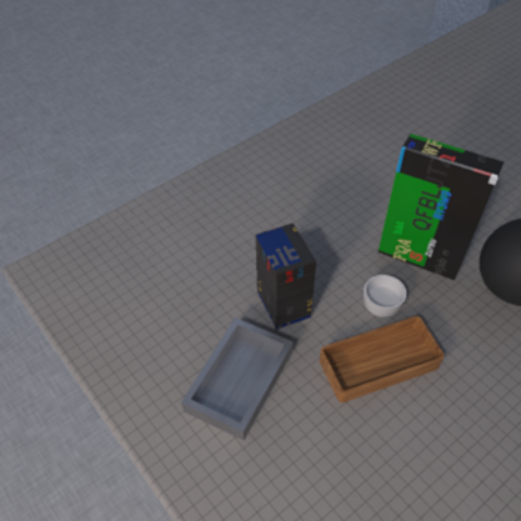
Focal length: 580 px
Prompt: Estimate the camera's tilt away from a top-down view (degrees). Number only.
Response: 40

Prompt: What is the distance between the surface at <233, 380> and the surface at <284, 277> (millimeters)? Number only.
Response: 78

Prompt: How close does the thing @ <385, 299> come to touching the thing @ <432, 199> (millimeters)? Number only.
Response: 28

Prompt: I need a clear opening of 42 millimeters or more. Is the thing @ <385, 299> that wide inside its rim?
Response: no

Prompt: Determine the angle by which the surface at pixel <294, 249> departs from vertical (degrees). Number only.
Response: 90

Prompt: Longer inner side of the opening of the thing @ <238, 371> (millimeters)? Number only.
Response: 64

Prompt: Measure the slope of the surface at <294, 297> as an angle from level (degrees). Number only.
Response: 90

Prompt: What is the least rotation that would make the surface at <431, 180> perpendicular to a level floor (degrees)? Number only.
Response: 0

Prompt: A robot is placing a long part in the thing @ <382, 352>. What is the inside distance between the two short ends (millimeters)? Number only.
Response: 73

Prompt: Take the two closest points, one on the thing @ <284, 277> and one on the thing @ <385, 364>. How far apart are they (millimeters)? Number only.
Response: 33

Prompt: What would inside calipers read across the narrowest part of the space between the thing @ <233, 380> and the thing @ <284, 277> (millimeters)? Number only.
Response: 11

